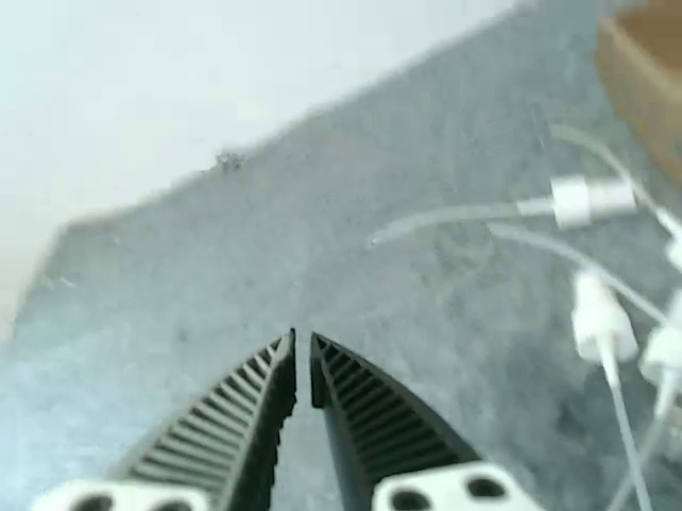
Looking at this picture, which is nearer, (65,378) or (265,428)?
(265,428)

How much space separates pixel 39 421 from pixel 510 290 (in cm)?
39.3

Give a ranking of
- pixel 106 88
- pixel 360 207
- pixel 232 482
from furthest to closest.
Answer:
pixel 106 88, pixel 360 207, pixel 232 482

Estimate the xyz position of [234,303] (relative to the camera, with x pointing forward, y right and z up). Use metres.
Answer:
(0.365, -0.080, -0.032)

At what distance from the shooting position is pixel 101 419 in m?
0.372

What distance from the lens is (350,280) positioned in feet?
1.054

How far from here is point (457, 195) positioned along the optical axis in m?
0.324

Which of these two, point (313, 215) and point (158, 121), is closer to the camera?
point (313, 215)

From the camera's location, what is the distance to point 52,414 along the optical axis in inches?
15.85

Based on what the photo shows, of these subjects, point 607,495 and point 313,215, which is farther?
point 313,215

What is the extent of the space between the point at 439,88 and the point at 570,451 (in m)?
0.317

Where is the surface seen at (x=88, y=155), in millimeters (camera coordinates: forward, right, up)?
(578, -300, 127)

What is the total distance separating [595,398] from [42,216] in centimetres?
67.1

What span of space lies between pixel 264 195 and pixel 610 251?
0.962 feet

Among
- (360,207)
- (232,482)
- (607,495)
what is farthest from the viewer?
(360,207)

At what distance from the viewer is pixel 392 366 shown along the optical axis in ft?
0.874

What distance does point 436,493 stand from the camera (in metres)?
0.070

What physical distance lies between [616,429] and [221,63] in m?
0.473

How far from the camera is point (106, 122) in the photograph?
21.59 inches

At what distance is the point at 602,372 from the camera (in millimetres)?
218

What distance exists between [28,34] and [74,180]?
0.595 ft

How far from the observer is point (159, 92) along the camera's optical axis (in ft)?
1.696

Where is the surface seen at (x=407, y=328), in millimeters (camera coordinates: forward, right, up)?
(278, 39, -38)
